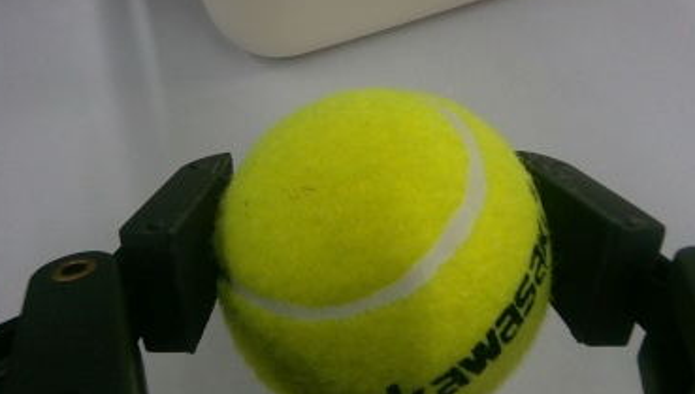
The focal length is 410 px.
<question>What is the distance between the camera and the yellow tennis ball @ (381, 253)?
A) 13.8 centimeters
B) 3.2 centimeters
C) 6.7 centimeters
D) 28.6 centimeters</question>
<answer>C</answer>
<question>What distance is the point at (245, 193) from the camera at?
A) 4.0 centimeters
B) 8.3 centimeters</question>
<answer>B</answer>
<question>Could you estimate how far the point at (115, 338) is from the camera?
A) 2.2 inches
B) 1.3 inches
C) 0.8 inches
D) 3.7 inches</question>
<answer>A</answer>
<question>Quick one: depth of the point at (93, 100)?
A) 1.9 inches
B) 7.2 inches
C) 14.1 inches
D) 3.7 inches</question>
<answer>B</answer>
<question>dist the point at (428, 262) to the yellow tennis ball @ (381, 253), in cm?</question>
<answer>0.8 centimeters</answer>
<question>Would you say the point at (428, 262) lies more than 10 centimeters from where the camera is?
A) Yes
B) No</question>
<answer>B</answer>
